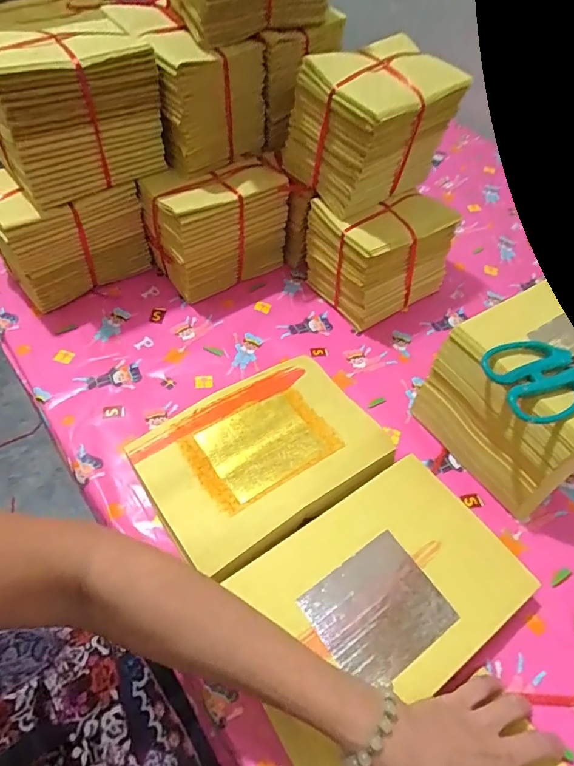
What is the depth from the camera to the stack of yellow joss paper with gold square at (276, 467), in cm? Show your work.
Edge pixels: (162, 525), (350, 398)
Actual size parallel to the image plane ≈ 23.4 cm
Size in pixels = sqrt((350 - 162)^2 + (525 - 398)^2) = 227 px
Focal length ≈ 470 px
Depth = focal length * actual size / size in pixels = 470 * 23.4 / 227 = 48.4 cm
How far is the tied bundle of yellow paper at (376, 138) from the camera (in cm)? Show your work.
Edge pixels: (405, 34), (323, 202)
Actual size parallel to the image plane ≈ 22.7 cm
Size in pixels = sqrt((405 - 323)^2 + (202 - 34)^2) = 187 px
Depth = focal length * actual size / size in pixels = 470 * 22.7 / 187 = 57.1 cm
